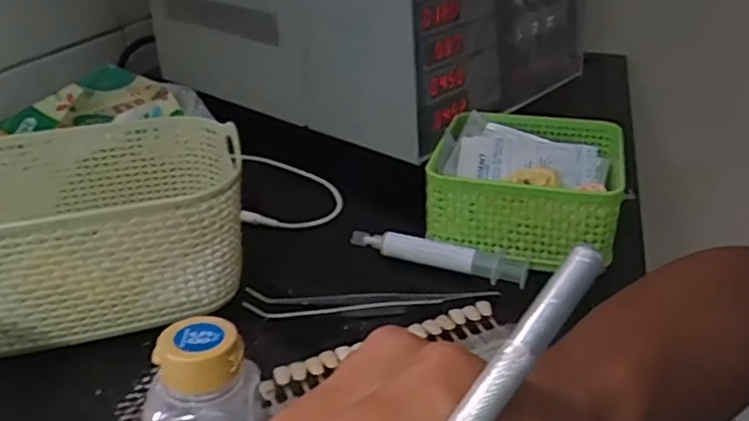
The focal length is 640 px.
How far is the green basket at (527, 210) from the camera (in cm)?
47.5
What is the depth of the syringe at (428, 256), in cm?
44.5
